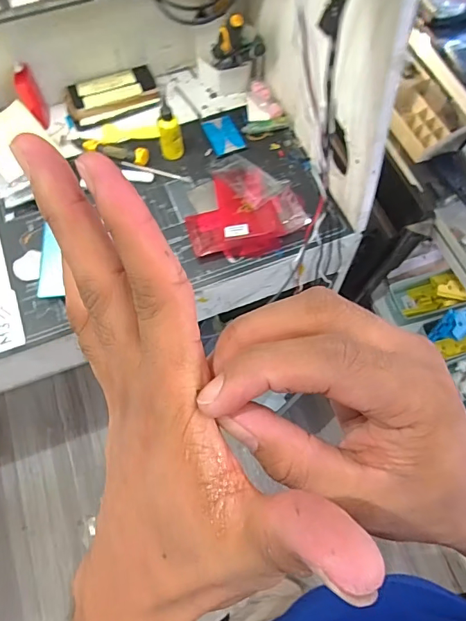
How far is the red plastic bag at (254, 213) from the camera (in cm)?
74.6
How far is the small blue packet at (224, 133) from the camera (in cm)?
80.4
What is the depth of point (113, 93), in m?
0.810
